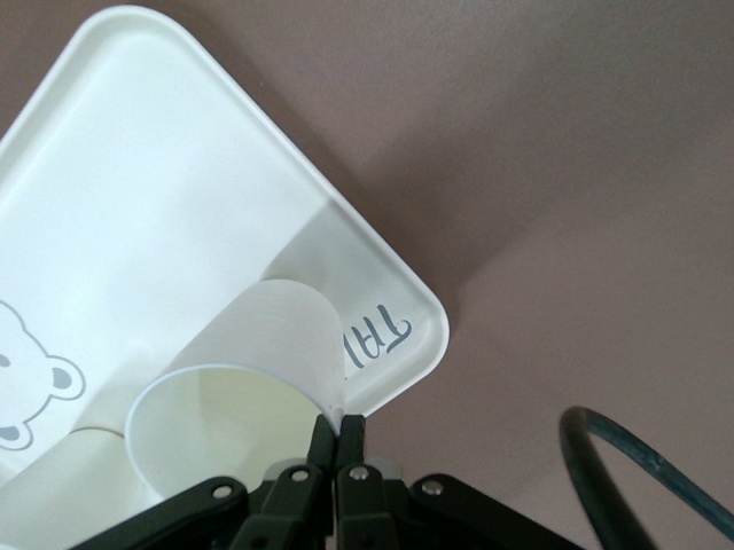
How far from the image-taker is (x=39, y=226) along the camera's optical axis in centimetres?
22.4

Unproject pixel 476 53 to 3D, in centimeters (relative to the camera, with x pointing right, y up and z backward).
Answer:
(4.6, 9.6, -18.8)

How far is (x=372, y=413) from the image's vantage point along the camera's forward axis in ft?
0.80

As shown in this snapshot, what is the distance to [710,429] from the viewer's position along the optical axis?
25.5 cm

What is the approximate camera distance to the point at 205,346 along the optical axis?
0.15 m

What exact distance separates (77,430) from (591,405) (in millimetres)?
312

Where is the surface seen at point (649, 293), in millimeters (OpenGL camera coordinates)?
(143, -9, -225)

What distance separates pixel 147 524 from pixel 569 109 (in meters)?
0.21

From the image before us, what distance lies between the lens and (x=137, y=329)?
0.24m

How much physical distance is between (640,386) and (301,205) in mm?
211

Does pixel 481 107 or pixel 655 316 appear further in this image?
pixel 655 316

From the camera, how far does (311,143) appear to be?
8.09 inches

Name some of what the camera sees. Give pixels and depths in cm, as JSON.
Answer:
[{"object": "tray", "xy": [139, 206], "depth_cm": 21.8}, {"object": "cup", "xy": [270, 332], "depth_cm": 15.6}]

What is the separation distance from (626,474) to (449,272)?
6.95 inches

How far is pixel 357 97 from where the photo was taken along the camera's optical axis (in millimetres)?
197

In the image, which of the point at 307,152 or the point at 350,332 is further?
the point at 350,332

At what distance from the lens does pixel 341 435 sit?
0.14 meters

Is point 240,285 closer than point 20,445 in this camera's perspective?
Yes
